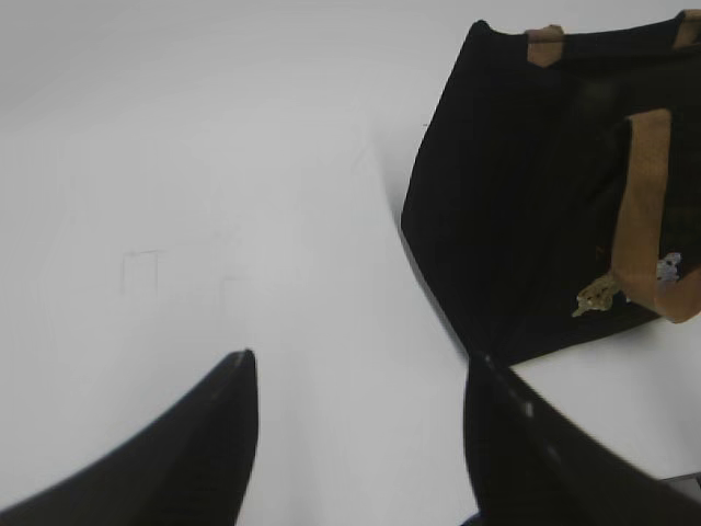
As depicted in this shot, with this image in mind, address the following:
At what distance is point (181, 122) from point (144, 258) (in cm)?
13.0

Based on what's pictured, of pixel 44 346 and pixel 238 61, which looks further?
pixel 238 61

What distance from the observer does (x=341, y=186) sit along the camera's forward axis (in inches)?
15.10

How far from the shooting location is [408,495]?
261 millimetres

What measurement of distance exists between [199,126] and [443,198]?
0.709 feet

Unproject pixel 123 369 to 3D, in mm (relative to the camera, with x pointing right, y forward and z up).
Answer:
(-124, 291, -66)

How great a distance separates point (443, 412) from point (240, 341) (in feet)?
0.389

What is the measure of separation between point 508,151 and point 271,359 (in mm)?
167

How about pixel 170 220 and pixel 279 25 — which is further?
pixel 279 25

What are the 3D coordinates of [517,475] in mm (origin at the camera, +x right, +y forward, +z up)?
(26, 87, -36)

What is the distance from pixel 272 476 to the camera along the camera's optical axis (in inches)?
10.34

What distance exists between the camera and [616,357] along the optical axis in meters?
0.316

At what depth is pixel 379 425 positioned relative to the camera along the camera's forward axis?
28.1cm

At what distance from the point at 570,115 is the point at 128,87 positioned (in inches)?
14.12

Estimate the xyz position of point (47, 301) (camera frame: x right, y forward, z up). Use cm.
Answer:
(-17.7, 31.4, -3.2)

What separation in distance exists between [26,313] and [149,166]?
0.424ft

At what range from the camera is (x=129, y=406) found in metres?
0.279

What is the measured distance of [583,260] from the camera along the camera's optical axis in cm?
25.6

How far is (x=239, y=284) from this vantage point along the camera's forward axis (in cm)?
32.9

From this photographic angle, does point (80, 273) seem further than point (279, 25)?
No

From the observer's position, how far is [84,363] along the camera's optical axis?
29.2 cm
